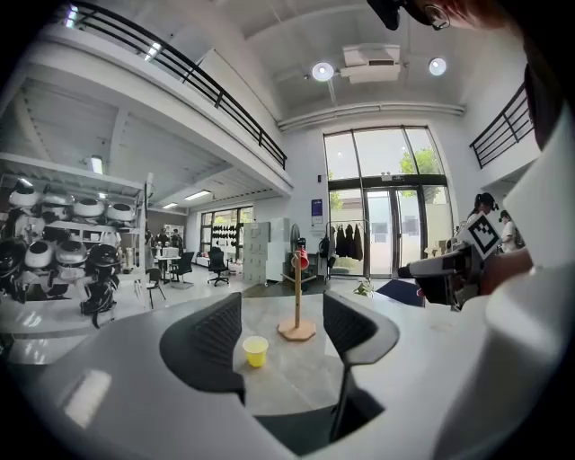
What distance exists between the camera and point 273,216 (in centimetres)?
413.1

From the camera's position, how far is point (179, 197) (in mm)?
3802

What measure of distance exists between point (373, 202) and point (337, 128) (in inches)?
103.13

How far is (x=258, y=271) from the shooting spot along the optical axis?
144.27 inches

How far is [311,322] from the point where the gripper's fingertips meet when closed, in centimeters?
56.1

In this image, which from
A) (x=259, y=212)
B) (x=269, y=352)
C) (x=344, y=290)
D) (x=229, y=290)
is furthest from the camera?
(x=259, y=212)

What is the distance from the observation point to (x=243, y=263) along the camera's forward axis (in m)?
3.938

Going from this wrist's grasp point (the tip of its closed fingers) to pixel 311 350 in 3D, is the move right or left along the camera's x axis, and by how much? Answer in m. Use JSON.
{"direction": "right", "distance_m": 0.089}

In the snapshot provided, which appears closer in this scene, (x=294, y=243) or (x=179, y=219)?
(x=294, y=243)

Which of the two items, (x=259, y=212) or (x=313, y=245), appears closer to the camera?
(x=313, y=245)

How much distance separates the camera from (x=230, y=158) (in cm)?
195.5

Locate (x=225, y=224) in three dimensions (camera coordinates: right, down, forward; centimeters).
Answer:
(-223.3, -11.0, 509.7)

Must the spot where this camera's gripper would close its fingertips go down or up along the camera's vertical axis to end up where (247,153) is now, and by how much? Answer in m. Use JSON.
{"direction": "up", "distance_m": 1.348}

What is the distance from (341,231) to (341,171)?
186.3 cm

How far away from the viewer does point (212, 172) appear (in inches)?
101.48

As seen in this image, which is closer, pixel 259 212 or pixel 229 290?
pixel 229 290

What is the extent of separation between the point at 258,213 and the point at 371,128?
4.620 m

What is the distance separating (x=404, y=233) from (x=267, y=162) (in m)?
3.816

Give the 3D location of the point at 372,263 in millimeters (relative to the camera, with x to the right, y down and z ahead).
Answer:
(2371, 975, 3142)

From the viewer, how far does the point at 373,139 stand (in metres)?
3.280

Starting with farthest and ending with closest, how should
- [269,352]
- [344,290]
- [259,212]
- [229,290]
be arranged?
[259,212] → [229,290] → [344,290] → [269,352]

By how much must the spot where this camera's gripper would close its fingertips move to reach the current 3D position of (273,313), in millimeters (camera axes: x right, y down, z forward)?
(-55, 389, 515)

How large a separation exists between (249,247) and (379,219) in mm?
3714

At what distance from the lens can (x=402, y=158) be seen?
2890 mm

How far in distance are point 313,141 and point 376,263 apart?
4056 mm

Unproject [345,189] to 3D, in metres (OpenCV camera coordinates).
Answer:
(1.763, -1.068, 3.542)

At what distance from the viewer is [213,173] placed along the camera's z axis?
8.401 ft
